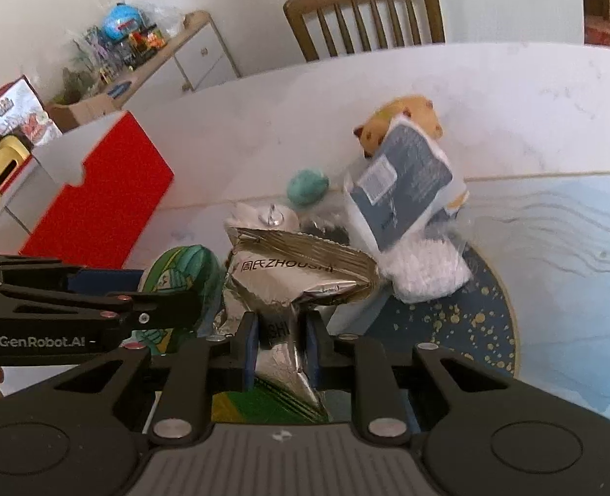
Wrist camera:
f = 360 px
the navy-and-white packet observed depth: 24 centimetres
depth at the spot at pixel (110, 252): 35 centimetres
